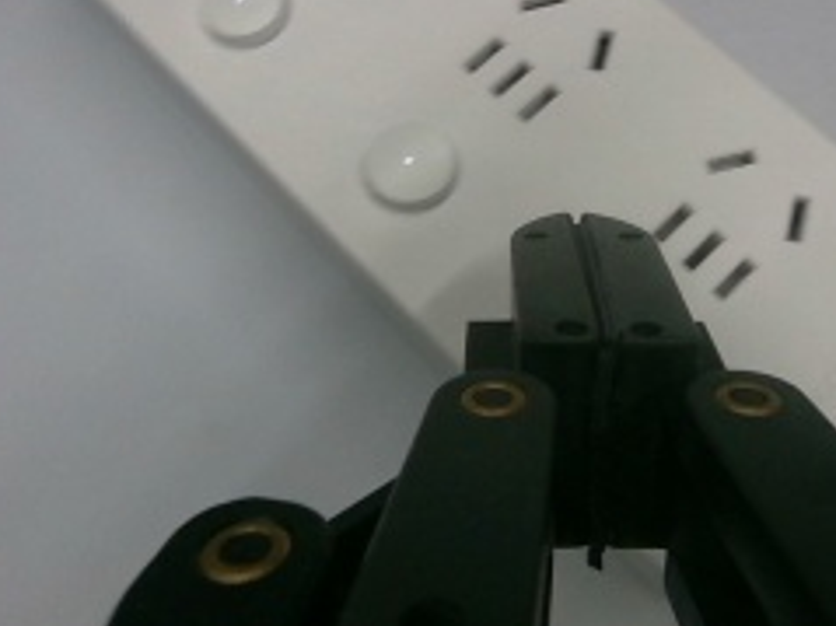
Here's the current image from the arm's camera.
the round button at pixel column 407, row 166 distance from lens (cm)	11.9
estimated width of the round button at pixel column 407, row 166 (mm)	14
